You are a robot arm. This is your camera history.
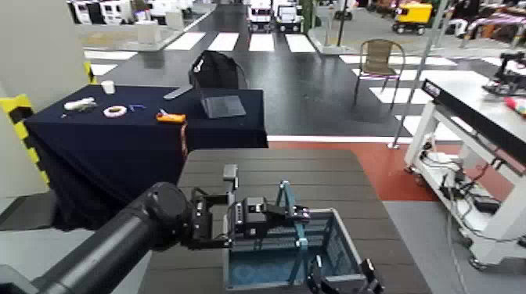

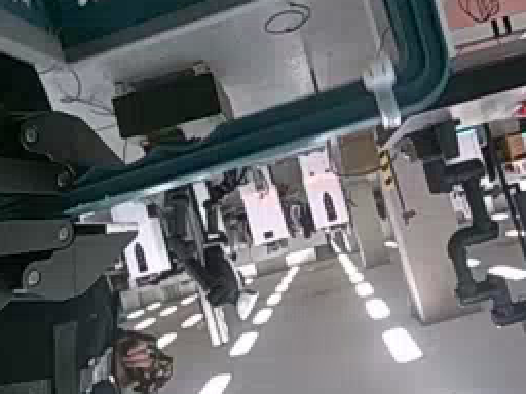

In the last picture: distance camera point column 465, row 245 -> About 1.62 meters.
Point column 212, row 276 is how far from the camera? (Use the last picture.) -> Close to 2.45 meters.
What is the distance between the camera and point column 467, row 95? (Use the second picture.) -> It's 1.28 meters away.
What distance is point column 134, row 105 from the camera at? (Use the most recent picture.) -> Looks like 2.55 meters.
